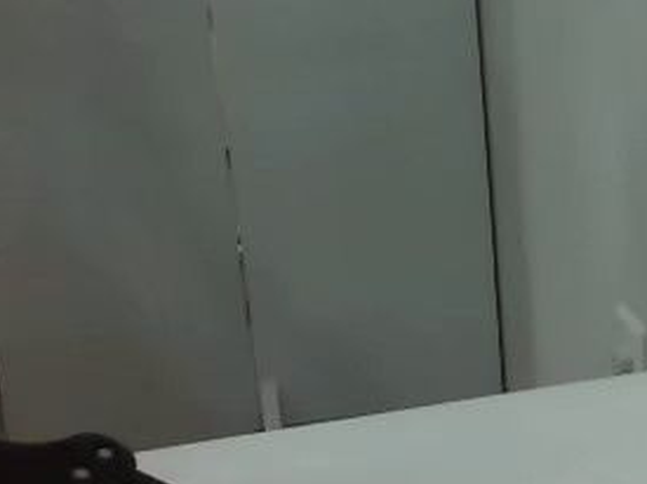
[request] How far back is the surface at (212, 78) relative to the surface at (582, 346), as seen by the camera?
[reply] Approximately 0.31 m
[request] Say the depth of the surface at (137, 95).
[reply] Approximately 1.85 m
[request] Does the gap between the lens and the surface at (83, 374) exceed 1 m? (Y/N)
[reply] Y
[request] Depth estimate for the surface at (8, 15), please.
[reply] Approximately 1.83 m
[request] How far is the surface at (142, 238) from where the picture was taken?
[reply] Approximately 1.92 m
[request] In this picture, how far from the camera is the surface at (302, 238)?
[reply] Approximately 1.89 m
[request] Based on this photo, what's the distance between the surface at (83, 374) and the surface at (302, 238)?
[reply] Approximately 0.37 m
